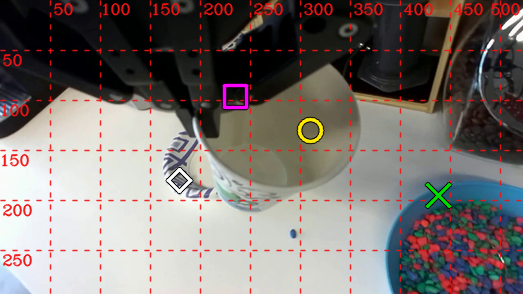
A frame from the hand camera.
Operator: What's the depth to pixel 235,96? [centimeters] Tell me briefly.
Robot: Approximately 12.4 centimeters.
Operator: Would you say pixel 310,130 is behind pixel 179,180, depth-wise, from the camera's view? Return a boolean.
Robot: False
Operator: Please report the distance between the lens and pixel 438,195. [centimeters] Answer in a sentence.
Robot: It's about 29.0 centimeters away.
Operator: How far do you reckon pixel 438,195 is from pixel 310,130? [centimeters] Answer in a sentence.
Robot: I get 18.3 centimeters.
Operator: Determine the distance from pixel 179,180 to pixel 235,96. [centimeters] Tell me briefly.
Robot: Approximately 32.2 centimeters.
